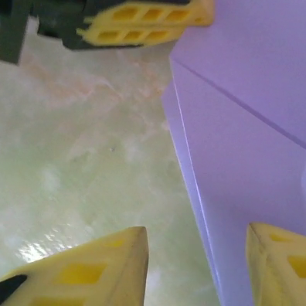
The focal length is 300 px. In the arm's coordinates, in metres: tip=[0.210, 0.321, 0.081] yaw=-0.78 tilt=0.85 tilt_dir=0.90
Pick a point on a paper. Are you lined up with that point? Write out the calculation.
Paper: pixel (266, 128)
Where the gripper would land if lowered vertically: (212, 243)
Error right in the picture ≈ 0.033 m
Error up in the picture ≈ 0.058 m
Picture right, in the arm's axes = (cos(yaw), sin(yaw)) = (cos(-0.78), sin(-0.78)) = (0.711, -0.703)
Picture up, in the arm's axes = (-sin(yaw), cos(yaw)) = (0.703, 0.711)
Move = error right × picture right + error up × picture up = 0.033 × (0.711, -0.703) + 0.058 × (0.703, 0.711) = (0.064, 0.018) m
Goal = tip + move = (0.210, 0.321) + (0.064, 0.018) = (0.274, 0.339) m
Length of the move = √(0.064² + 0.018²) = 0.066 m
Lined up (within 0.02 m)? 0.066 ≥ 0.02, so no
